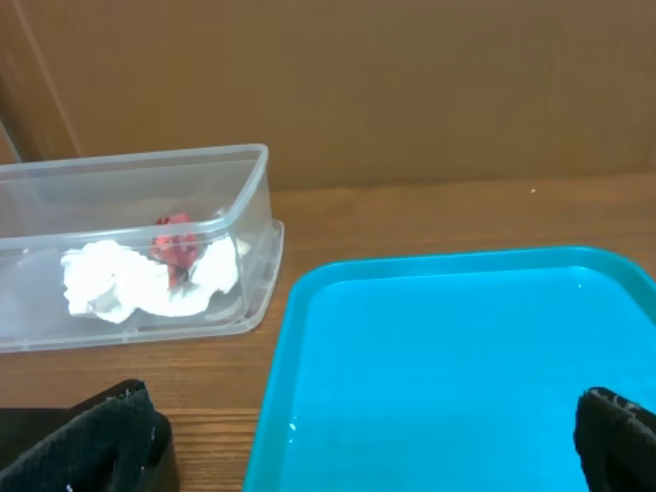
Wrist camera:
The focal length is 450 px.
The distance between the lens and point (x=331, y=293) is 40.6 centimeters.
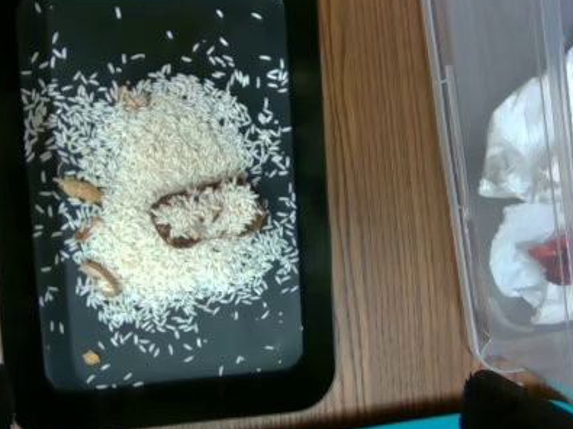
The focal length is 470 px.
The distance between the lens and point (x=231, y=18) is 29.8 centimeters.
